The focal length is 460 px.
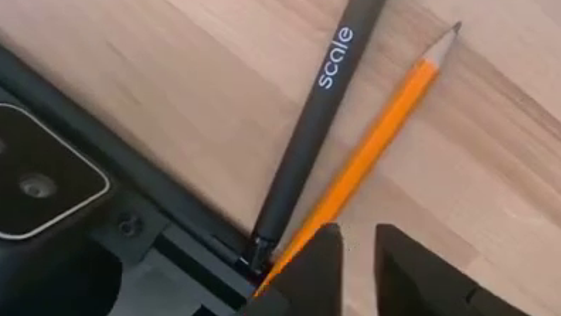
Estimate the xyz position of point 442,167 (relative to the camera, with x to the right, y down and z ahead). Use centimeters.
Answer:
(5.0, 0.3, 13.9)

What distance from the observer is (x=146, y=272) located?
16.1 centimetres

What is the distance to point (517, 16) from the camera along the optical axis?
0.125 metres

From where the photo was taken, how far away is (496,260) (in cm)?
14.3

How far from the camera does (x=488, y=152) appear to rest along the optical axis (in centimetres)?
13.5

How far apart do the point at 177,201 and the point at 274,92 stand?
1.90 inches

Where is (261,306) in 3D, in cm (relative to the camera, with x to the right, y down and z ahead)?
(-0.3, 2.1, 6.5)

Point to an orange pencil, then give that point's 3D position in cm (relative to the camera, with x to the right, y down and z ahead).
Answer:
(378, 131), at (2.9, -0.8, 13.5)

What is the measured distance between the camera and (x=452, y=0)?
0.127m

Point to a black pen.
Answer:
(329, 95)

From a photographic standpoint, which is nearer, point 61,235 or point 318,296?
point 318,296

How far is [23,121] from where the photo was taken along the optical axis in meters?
0.141

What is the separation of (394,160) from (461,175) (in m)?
0.021

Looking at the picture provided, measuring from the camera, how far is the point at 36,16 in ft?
0.497

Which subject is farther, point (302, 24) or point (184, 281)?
point (184, 281)

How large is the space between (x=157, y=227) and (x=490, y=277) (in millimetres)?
110

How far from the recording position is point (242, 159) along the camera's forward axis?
0.492 ft

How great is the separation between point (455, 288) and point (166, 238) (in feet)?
0.355

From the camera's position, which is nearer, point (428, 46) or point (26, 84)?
point (428, 46)
